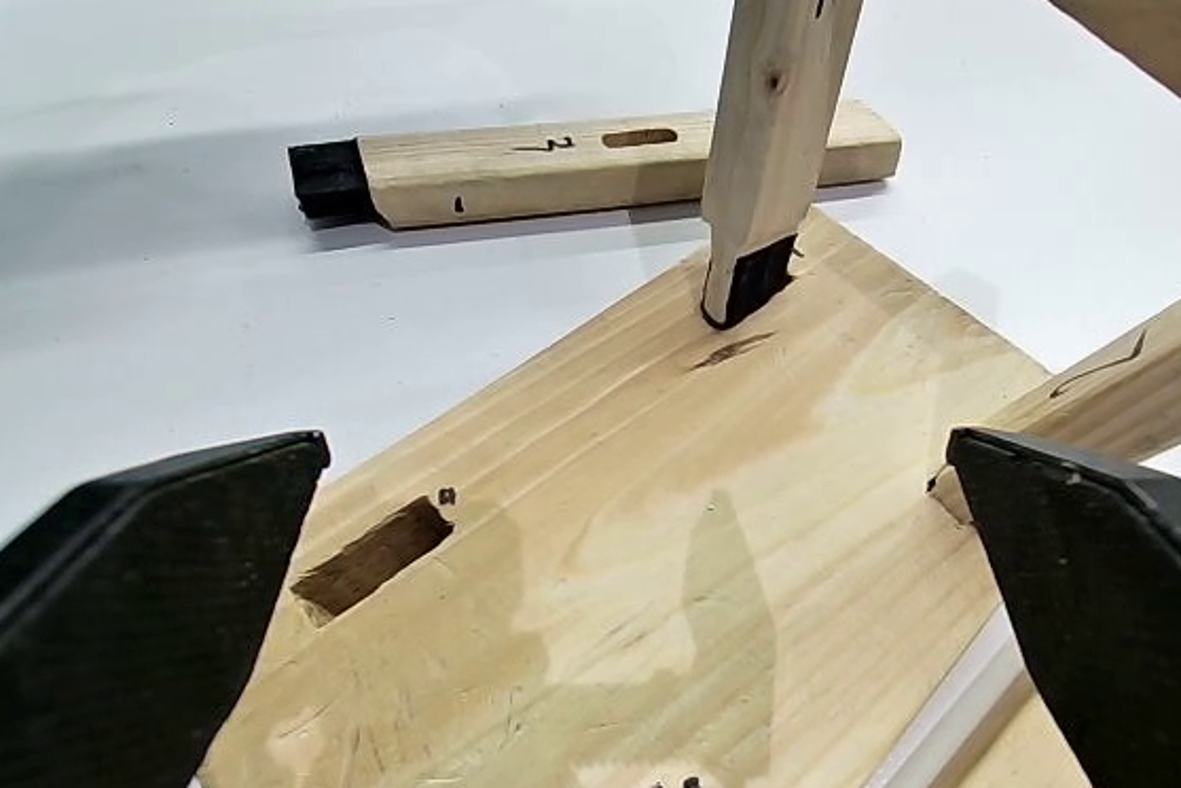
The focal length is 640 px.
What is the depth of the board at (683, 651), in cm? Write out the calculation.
True size ≈ 14.3 cm
Endpoints: (402, 442), (861, 783)
Size in pixels = √((861 - 402)² + (783 - 442)²) = 572 px
Distance = focal length × true size / size in pixels = 640 × 14.3 / 572 = 16.0 cm
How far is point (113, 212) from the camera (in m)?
0.263
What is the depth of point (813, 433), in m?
0.190
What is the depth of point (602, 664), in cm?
15.0
